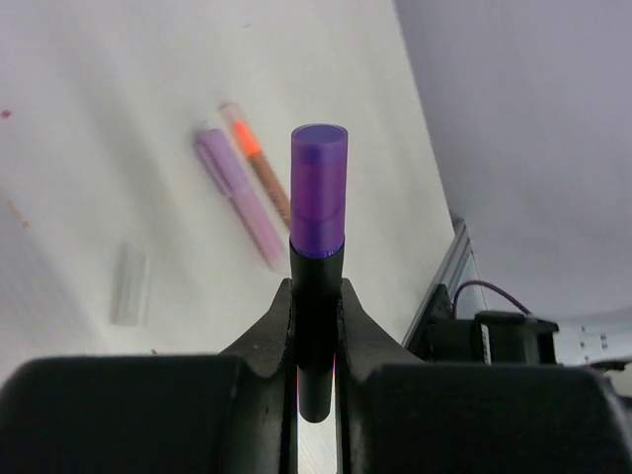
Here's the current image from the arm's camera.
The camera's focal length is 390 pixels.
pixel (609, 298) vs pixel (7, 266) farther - Pixel (609, 298)
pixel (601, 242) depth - 65.5 cm
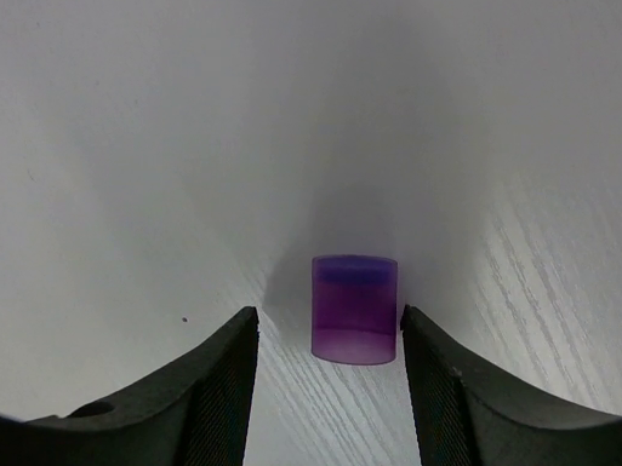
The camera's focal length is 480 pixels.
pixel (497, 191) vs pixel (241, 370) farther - Pixel (497, 191)
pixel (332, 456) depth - 16.8 cm
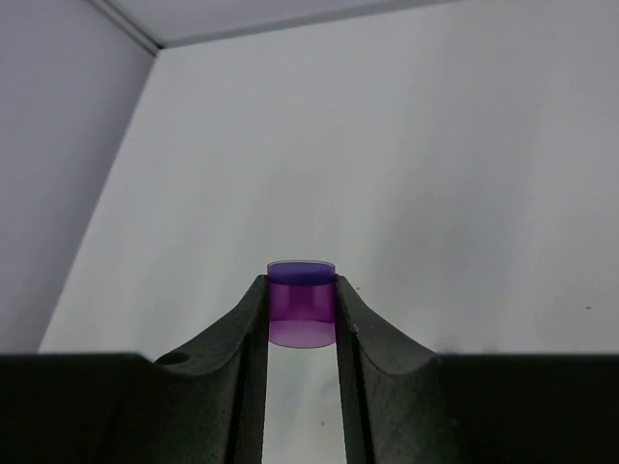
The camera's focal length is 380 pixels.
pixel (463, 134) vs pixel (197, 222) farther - Pixel (197, 222)
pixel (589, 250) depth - 30.7 cm
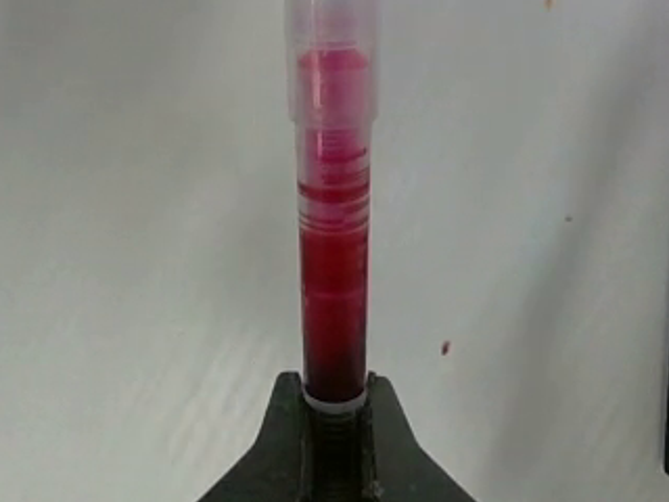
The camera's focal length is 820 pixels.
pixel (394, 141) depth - 21.9 cm
